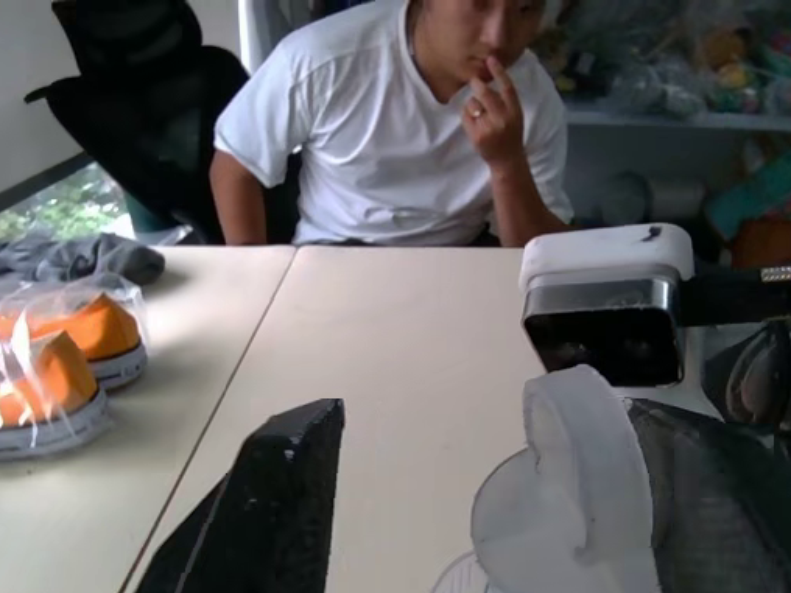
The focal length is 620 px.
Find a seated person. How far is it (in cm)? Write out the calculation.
Pixel: (408, 125)
Opposite edges: (217, 123), (566, 123)
Span in pixels = 566 − 217 = 349 px
Actual span ≈ 56.6 cm
Depth = focal length × actual span ÷ span in pixels = 620 × 56.6 ÷ 349 = 100.6 cm
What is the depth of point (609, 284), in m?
0.163
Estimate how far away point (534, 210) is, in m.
0.882
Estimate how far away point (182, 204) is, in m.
1.084
